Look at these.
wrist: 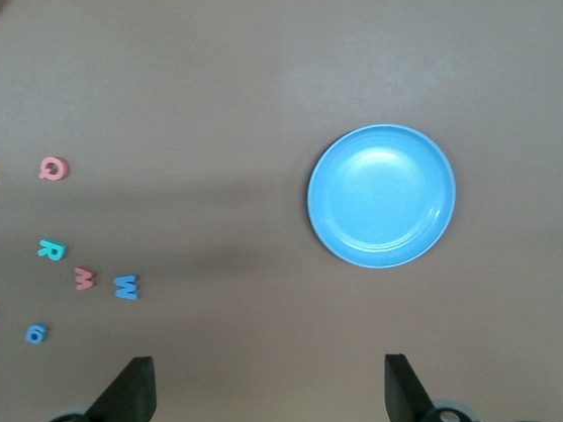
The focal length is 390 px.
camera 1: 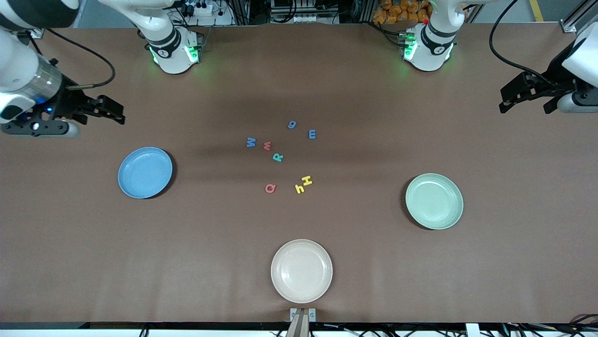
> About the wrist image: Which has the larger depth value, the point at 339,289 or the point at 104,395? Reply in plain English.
The point at 339,289 is further.
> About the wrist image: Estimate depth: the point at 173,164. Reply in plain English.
Maybe 21.7 inches.
